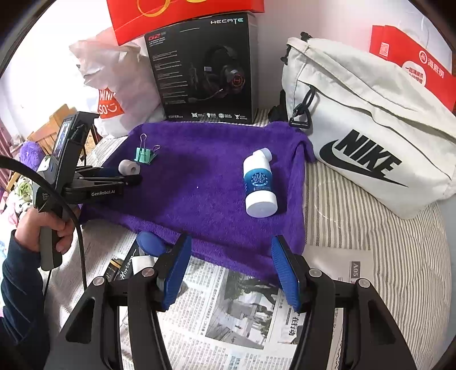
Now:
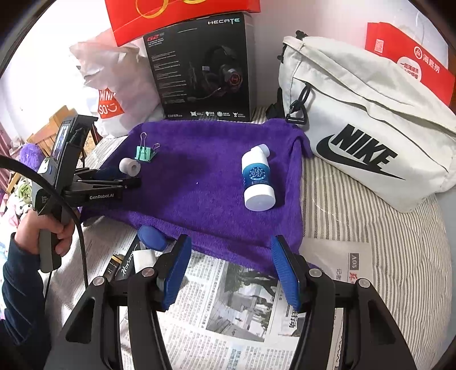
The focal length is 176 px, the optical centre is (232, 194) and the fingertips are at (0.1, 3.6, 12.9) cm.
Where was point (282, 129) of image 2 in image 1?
[285, 132]
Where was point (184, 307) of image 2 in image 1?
[183, 314]
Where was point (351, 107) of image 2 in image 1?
[356, 111]
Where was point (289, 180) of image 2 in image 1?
[291, 186]
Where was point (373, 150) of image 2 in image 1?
[377, 157]
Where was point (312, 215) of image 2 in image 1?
[314, 222]
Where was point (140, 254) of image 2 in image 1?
[138, 260]
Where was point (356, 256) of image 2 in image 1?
[358, 264]
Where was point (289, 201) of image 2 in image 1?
[291, 208]
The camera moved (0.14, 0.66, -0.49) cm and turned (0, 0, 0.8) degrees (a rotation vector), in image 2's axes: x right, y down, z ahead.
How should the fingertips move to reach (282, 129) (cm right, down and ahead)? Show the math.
Match in image 1: (285, 132)
Lens distortion: small
With the camera's turn undone = (285, 132) rotated by (0, 0, -0.8) degrees = (284, 131)
Shift in x = 284 − 282 = 2 px, too small to triangulate
Depth by eye ≈ 25.8 cm
Right of the camera ≈ 8.0 cm
Down from the camera ≈ -10.4 cm
From the fingertips = (right, down, depth) − fingertips = (8.0, -10.4, 25.8) − (0.1, 3.6, 12.9) = (7.9, -14.0, 12.9) cm
If I closed now, would that point be between the fingertips? no
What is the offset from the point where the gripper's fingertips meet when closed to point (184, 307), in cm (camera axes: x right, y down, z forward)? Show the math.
Match in image 1: (183, 314)
Lens distortion: too large to triangulate
Depth by eye ≈ 15.3 cm
Right of the camera ≈ -5.1 cm
Down from the camera ≈ 11.9 cm
From the fingertips = (right, down, depth) − fingertips = (-5.1, 11.9, 15.3) − (0.1, 3.6, 12.9) = (-5.2, 8.3, 2.4) cm
If I closed now, would that point be between the fingertips? no
